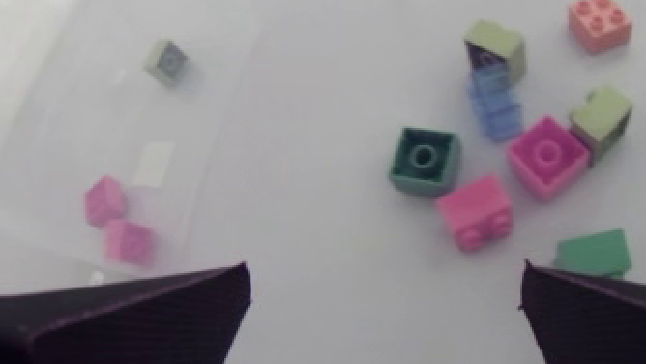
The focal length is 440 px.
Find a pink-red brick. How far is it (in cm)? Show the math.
Location: (474, 210)
Endpoints: (446, 229), (507, 199)
Span in the image = √((507 - 446)² + (229 - 199)²) = 68 px
True span ≈ 3.2 cm
Distance = focal length · true span / span in the image = 440 · 3.2 / 68 = 20.7 cm
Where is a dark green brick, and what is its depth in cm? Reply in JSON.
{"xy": [426, 159], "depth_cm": 24.2}
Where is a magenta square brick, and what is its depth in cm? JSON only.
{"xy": [546, 155], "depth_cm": 21.8}
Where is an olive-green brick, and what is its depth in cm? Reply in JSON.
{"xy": [498, 51], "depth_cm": 23.7}
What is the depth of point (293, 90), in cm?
31.3
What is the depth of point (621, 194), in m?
0.21
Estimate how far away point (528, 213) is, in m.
0.22
